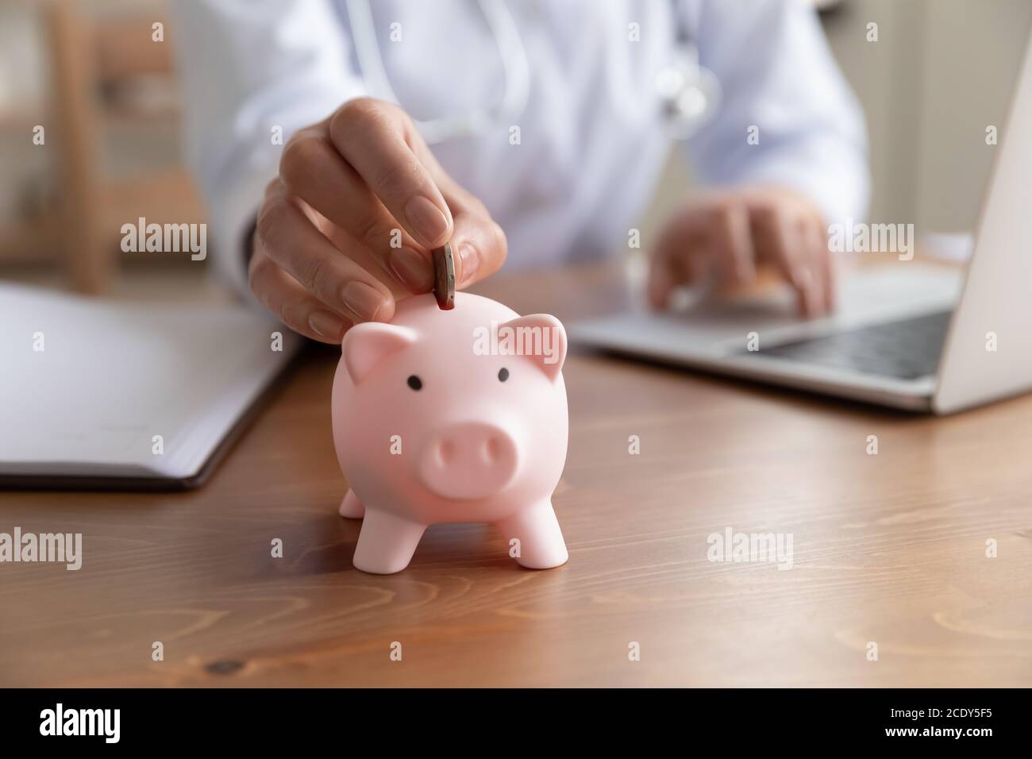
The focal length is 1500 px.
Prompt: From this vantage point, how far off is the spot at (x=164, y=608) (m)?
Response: 0.471 meters, roughly.

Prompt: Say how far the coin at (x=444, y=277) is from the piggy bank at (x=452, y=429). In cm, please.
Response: 5.4 centimeters

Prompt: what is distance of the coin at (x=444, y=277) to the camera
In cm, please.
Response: I'd say 49.5 centimeters.

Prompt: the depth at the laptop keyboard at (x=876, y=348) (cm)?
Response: Maybe 73.6 centimeters.

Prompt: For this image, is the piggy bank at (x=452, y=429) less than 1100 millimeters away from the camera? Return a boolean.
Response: True

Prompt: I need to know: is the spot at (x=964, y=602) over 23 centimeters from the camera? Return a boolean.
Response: True

